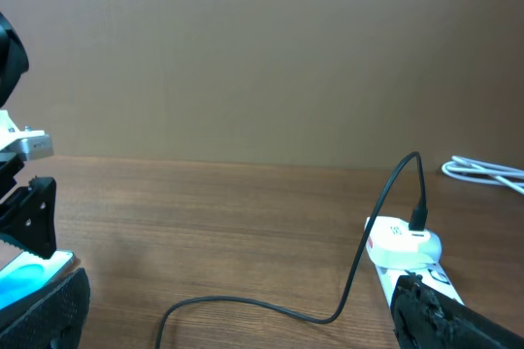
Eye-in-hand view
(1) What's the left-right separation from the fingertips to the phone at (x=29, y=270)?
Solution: My estimate is 240 millimetres to the left.
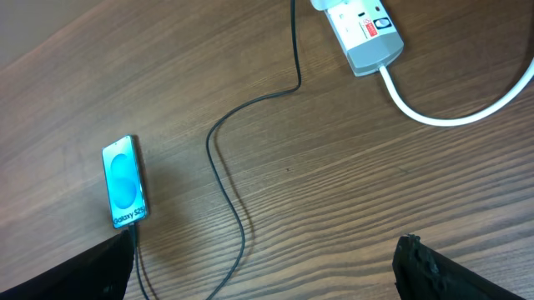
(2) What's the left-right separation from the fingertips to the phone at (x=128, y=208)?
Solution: My estimate is 216 millimetres to the left.
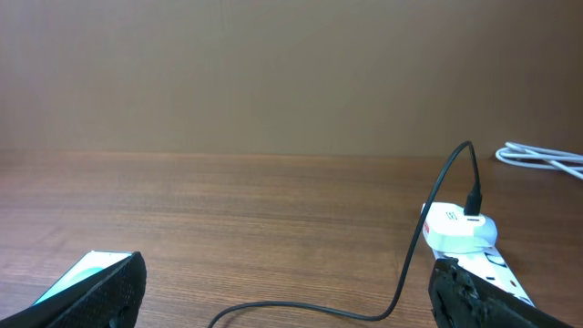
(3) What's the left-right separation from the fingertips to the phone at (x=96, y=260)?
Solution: My estimate is 240 millimetres to the left.
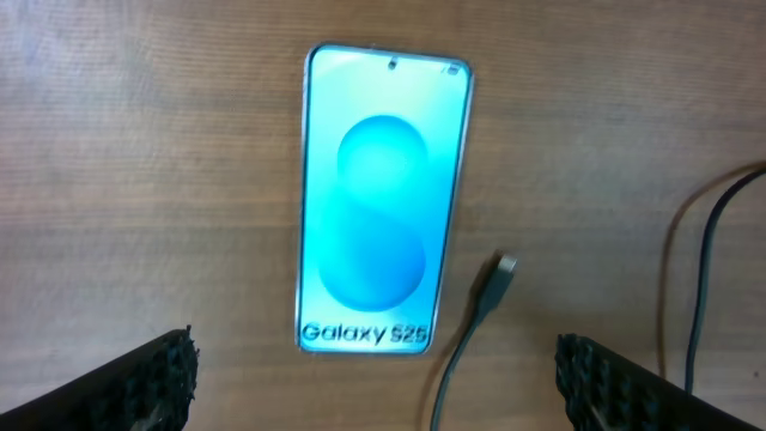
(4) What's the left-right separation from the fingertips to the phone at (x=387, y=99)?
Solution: My estimate is 2 millimetres to the right.
